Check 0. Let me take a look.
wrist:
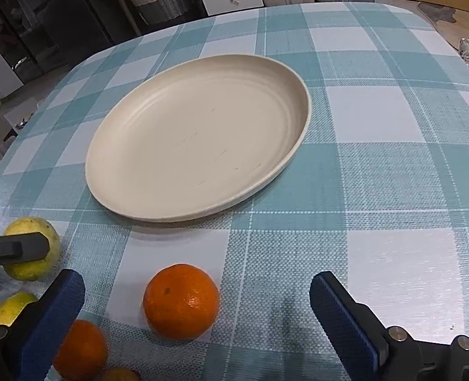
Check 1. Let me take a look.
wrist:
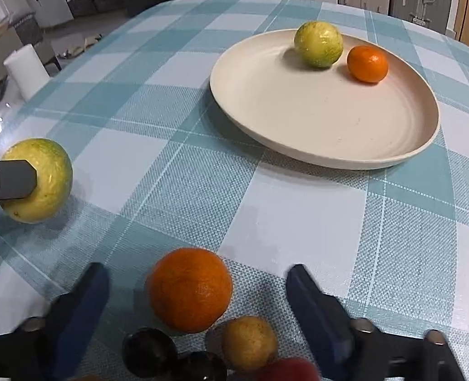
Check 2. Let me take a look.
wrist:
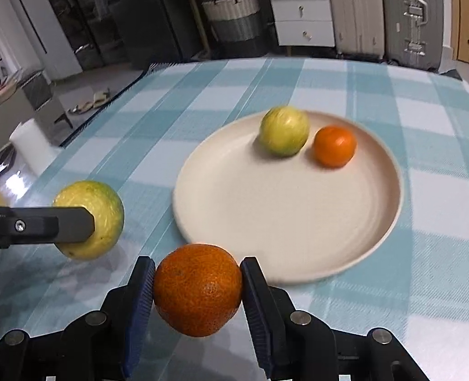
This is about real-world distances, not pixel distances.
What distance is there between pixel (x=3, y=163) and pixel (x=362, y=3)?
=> 1686 millimetres
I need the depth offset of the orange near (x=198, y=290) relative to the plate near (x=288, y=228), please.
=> -114 millimetres
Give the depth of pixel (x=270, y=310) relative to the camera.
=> 81 millimetres
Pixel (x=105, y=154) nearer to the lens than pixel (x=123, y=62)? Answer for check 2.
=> Yes
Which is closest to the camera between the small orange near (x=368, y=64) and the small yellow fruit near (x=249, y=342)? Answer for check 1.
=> The small yellow fruit
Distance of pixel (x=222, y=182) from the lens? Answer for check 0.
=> 197 millimetres
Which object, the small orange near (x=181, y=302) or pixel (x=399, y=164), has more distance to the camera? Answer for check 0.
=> Pixel (x=399, y=164)
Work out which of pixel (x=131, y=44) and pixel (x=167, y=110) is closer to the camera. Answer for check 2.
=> Pixel (x=167, y=110)
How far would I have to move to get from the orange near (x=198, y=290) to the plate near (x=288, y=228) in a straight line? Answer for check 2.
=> 128 millimetres
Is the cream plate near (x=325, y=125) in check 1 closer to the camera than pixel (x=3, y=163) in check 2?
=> Yes
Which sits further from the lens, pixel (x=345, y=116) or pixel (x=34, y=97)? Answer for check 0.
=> Pixel (x=34, y=97)
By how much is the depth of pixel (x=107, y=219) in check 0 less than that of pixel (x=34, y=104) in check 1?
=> 81 millimetres
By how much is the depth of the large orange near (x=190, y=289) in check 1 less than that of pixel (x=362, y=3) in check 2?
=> 978 millimetres
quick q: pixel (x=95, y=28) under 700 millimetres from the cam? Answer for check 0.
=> No
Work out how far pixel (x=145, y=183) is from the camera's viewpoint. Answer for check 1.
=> 186 millimetres
